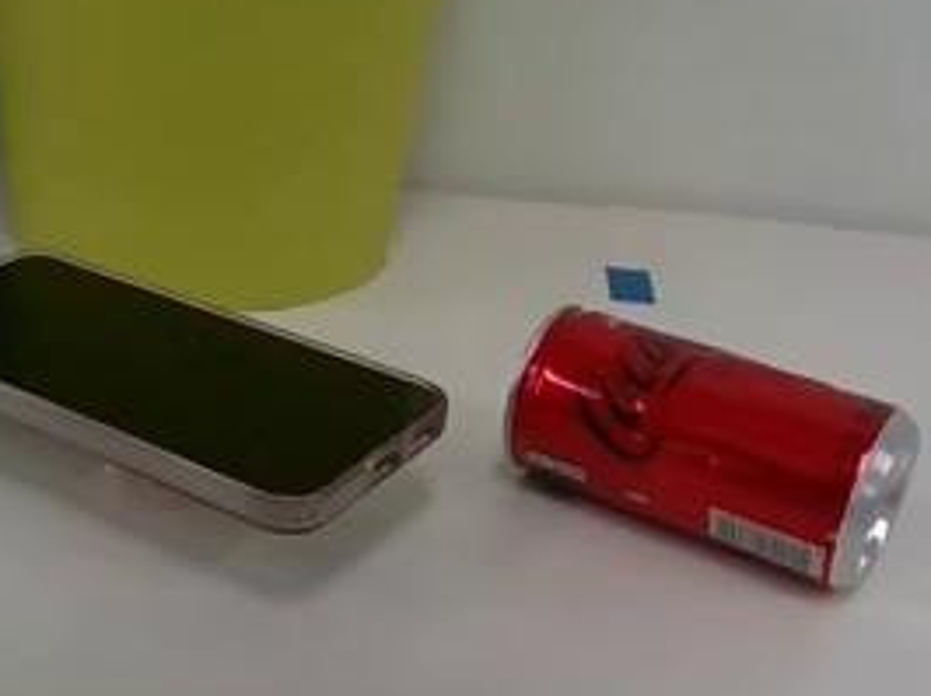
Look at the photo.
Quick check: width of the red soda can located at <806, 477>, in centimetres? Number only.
5.2
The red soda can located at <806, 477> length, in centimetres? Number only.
10.9
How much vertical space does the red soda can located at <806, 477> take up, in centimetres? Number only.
5.1
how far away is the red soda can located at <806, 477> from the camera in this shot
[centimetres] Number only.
35.9
